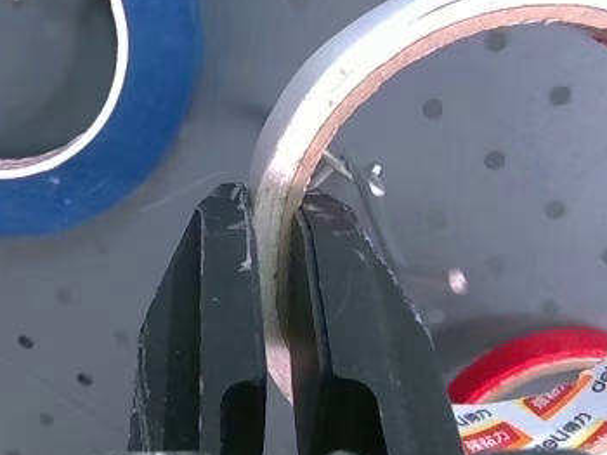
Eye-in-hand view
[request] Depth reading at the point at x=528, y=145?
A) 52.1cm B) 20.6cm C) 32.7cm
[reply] B)
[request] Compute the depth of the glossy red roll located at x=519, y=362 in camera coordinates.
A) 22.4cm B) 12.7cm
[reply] A)
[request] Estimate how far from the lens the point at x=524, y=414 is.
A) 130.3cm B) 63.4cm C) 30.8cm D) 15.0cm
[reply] D)
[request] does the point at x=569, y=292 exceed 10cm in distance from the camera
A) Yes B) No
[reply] A)
